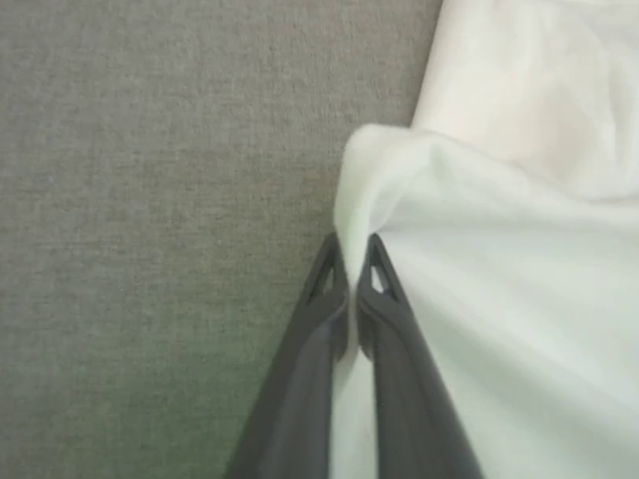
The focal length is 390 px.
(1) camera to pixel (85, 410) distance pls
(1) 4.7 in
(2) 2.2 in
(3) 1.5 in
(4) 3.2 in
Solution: (1)
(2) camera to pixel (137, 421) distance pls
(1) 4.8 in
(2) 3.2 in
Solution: (1)
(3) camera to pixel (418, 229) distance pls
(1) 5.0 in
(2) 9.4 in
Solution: (1)
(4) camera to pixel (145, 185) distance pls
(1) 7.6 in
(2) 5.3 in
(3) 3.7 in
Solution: (2)
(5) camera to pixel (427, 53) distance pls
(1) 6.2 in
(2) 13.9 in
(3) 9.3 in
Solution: (1)
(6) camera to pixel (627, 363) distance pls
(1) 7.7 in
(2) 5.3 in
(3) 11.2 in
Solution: (2)
